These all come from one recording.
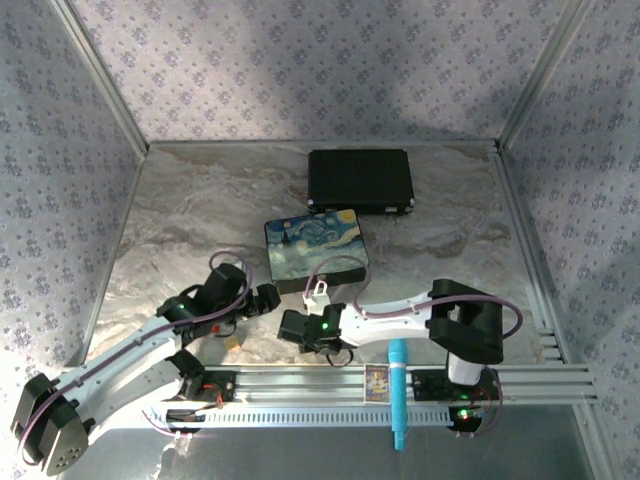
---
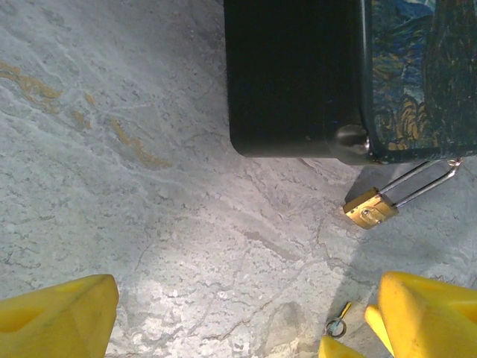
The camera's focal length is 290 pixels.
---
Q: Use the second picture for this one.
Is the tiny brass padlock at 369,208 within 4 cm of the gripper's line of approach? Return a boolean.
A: False
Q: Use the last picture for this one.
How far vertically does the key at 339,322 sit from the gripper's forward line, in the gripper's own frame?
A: Down by 11.6 cm
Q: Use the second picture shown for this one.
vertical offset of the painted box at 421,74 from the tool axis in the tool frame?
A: Up by 6.1 cm
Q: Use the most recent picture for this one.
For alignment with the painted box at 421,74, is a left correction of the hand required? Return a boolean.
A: False
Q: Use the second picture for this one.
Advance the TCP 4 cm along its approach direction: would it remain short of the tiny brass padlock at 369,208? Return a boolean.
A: True
